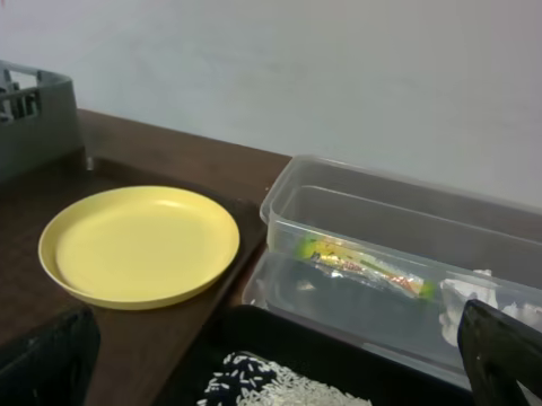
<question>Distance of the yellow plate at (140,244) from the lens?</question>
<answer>Roughly 37.5 centimeters.</answer>
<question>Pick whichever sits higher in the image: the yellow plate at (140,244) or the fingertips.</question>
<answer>The yellow plate at (140,244).</answer>
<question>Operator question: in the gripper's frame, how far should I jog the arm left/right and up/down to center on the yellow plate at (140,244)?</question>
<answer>13.5 centimeters left, then 12.4 centimeters down.</answer>
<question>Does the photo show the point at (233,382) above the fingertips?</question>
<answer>No.</answer>
